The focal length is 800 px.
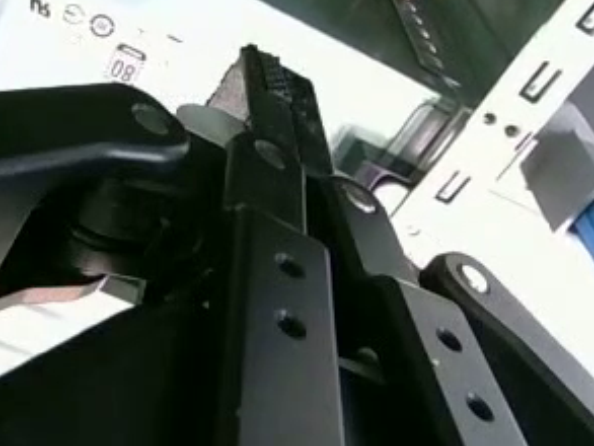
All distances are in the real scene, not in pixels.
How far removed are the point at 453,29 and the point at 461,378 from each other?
0.680ft

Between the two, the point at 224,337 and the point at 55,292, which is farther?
the point at 55,292

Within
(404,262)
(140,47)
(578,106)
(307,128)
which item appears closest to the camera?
(404,262)

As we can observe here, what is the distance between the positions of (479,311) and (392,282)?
0.055 feet

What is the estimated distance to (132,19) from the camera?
0.208 metres

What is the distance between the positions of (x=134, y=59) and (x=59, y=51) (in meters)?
0.021

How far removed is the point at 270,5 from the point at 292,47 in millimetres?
13

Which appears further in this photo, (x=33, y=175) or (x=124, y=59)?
(x=124, y=59)

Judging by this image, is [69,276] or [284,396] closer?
[284,396]

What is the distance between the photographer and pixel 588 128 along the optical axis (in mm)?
414

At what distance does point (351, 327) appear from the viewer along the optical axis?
107 mm

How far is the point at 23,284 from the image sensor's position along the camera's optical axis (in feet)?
0.338

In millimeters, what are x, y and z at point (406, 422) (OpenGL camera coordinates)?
(11, -21, -88)

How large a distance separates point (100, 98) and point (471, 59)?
0.572ft

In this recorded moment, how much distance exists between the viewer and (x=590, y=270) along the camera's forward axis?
0.480 meters

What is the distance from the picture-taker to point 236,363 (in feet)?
0.247

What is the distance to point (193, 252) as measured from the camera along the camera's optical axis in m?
0.110

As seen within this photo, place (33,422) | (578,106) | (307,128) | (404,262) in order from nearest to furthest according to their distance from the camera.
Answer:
1. (33,422)
2. (404,262)
3. (307,128)
4. (578,106)

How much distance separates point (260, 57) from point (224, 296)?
0.079 meters

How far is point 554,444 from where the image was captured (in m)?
0.102

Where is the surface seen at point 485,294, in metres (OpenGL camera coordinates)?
(0.026, -0.010, -0.118)

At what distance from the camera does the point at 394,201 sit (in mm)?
234

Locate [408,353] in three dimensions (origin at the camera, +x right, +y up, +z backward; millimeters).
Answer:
(12, -14, -92)
